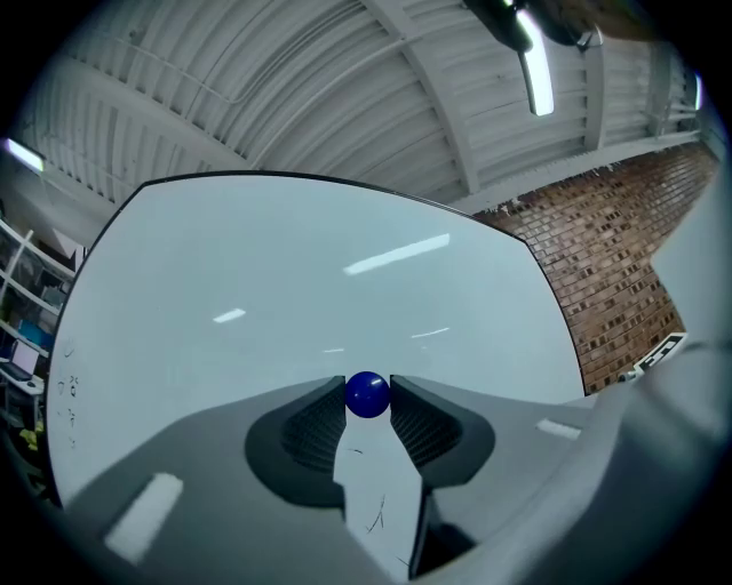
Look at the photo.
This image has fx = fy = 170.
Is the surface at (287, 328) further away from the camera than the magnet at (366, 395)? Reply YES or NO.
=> YES
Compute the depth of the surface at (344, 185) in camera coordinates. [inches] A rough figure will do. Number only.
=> 12
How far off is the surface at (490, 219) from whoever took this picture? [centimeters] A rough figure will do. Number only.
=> 115
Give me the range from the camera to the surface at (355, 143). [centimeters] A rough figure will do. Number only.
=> 111
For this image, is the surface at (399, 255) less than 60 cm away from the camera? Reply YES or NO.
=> YES
